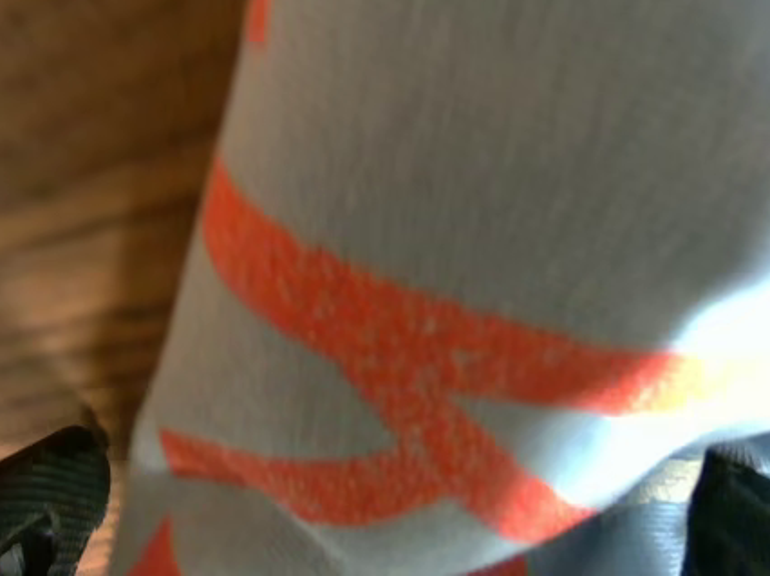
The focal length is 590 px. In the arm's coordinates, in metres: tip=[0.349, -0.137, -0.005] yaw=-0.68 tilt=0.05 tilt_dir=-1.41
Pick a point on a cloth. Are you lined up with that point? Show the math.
Cloth: pixel (573, 253)
Going straight down, the gripper lands at: (375, 459)
Error right in the image ≈ 0.020 m
Error up in the image ≈ 0.045 m
Image right, in the arm's axes = (cos(yaw), sin(yaw)) = (cos(-0.68), sin(-0.68)) = (0.778, -0.629)
Image up, in the arm's axes = (-sin(yaw), cos(yaw)) = (0.629, 0.778)
Move = error right · image right + error up · image up = 0.020 · (0.778, -0.629) + 0.045 · (0.629, 0.778) = (0.044, 0.022) m
Target = tip + move = (0.349, -0.137) + (0.044, 0.022) = (0.393, -0.115) m
Distance to move = √(0.044² + 0.022²) = 0.049 m
Lined up (within 0.02 m)? 0.049 ≥ 0.02, so no
